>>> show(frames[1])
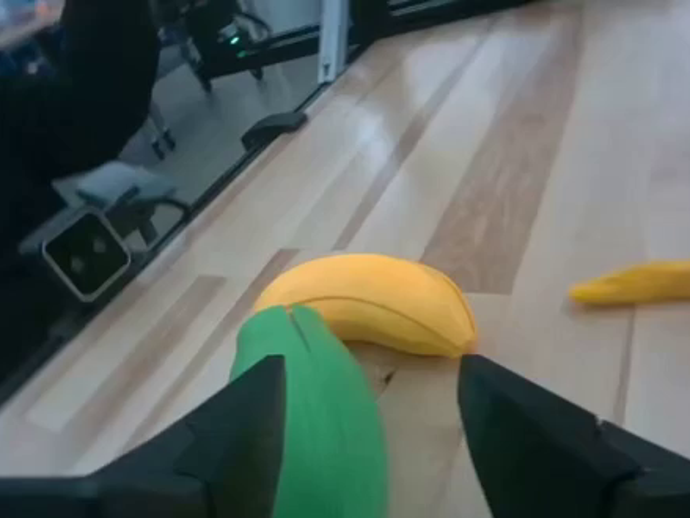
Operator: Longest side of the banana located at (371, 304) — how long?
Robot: Approximately 82 mm.
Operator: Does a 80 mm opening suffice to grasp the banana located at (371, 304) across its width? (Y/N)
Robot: Y
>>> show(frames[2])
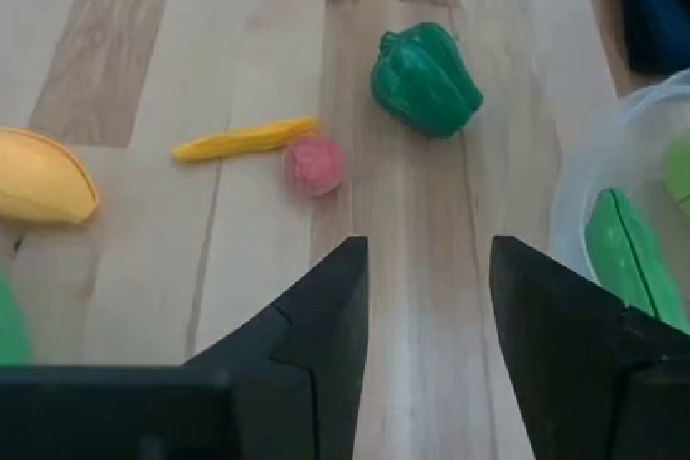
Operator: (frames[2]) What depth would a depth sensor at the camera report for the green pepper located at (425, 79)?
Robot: Close to 251 mm.
